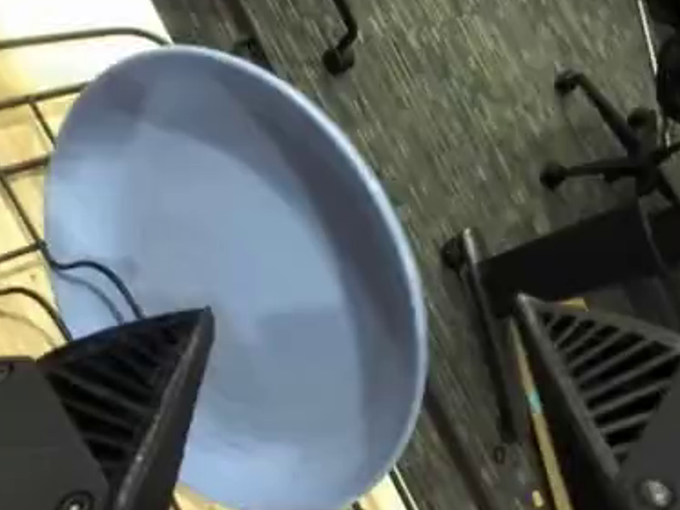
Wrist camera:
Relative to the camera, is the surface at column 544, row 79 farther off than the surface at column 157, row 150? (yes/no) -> yes
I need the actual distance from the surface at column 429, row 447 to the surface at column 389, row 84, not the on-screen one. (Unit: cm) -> The distance is about 94.2 cm.
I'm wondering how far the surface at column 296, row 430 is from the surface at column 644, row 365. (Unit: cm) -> Somewhere around 13.2 cm.
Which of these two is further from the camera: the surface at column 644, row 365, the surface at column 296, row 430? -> The more distant is the surface at column 296, row 430.
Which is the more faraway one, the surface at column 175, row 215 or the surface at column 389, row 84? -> It's the surface at column 389, row 84.
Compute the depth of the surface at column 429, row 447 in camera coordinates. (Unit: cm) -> Around 150.7 cm.
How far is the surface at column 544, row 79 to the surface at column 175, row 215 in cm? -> I'd say 221.5 cm.
